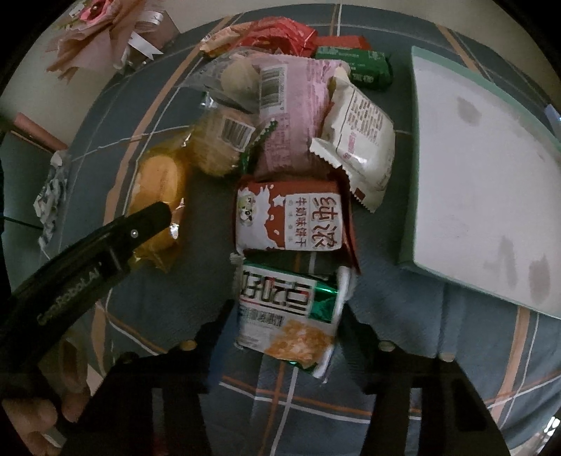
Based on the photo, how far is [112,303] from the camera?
17.9 cm

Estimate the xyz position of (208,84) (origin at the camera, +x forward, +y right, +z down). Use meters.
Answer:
(0.137, -0.065, -0.138)

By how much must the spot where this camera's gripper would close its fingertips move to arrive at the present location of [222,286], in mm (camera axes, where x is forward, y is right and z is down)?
(25, -47, -6)

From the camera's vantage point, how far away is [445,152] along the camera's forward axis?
12.9 cm

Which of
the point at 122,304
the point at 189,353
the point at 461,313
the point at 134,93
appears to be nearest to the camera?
the point at 189,353

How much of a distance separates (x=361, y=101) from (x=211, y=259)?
0.16 metres

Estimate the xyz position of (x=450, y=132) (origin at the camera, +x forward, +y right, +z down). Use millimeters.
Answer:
(128, 148, -101)

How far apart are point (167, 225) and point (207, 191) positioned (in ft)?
0.16

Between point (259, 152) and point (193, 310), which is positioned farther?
point (193, 310)

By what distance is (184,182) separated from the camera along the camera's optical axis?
15.2 centimetres

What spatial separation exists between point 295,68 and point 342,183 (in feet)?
0.29

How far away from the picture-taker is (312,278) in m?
0.11

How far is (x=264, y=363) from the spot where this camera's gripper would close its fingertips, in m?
0.05

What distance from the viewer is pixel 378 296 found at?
0.13m

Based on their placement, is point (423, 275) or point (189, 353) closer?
point (189, 353)

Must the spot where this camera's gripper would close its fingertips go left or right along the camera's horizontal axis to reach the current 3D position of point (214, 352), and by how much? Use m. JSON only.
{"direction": "left", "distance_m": 0.029}

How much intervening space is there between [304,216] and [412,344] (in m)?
0.12

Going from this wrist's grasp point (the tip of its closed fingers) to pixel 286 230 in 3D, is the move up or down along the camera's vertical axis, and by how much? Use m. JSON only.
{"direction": "up", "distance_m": 0.045}

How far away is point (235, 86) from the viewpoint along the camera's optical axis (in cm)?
13.9

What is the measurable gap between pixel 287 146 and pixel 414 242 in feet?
0.32

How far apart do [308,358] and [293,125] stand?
13.8cm

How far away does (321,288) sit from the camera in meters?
0.11

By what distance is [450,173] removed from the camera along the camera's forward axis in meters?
0.13

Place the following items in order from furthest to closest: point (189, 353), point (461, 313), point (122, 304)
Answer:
point (122, 304)
point (461, 313)
point (189, 353)

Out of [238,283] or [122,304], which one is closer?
[238,283]

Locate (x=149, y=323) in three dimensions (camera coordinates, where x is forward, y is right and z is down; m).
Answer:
(0.164, -0.127, 0.073)

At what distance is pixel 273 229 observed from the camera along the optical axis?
0.13m
